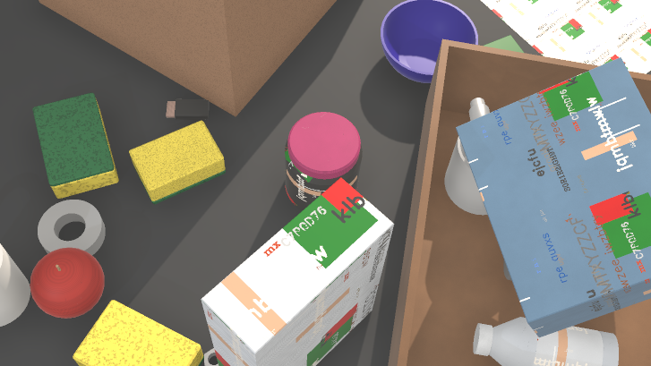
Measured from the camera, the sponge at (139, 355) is 75.9 cm away.
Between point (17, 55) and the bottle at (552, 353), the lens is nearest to the bottle at (552, 353).
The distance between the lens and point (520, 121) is 75.8 cm.
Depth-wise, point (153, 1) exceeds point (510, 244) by 12.9 cm.
